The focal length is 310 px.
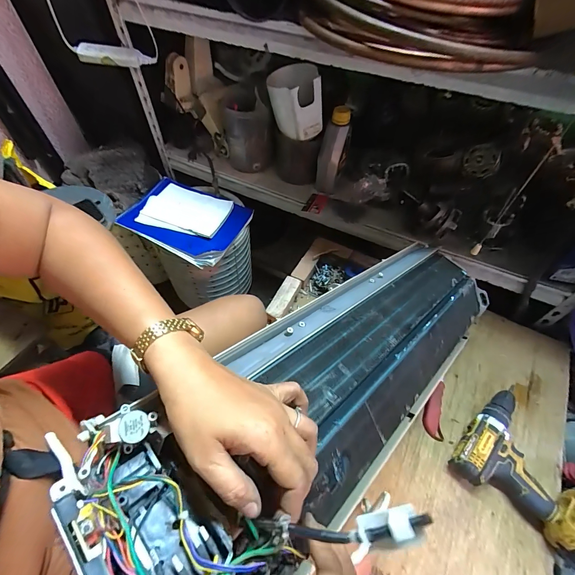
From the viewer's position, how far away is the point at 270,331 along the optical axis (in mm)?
376

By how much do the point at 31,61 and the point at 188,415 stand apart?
3.613 feet

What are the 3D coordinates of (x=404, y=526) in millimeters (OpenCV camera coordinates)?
(68, 138, 180)

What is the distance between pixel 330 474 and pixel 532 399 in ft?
1.889

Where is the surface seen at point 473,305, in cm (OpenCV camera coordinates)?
(36.2, 3.5, 60.7)

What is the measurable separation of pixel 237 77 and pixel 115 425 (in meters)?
1.014

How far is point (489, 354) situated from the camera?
69.1cm

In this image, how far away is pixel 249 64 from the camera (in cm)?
99.4

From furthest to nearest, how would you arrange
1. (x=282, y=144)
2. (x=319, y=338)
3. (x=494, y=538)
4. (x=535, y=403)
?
(x=282, y=144), (x=535, y=403), (x=494, y=538), (x=319, y=338)

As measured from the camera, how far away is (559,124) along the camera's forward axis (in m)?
0.739

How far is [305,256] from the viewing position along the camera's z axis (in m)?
0.820

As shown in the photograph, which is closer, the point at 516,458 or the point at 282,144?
the point at 516,458

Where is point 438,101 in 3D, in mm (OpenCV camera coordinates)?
(383, -471, 790)

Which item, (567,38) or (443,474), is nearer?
(567,38)

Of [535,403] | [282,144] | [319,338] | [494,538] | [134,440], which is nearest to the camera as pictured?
[134,440]

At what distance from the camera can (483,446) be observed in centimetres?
53.7

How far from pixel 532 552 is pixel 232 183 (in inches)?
39.78

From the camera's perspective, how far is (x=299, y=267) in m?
0.810

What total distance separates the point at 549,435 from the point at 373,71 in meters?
0.739

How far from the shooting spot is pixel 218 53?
0.922 m

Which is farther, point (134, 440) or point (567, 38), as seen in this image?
point (567, 38)

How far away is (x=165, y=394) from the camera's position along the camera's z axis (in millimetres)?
229

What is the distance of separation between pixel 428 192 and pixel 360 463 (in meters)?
0.635
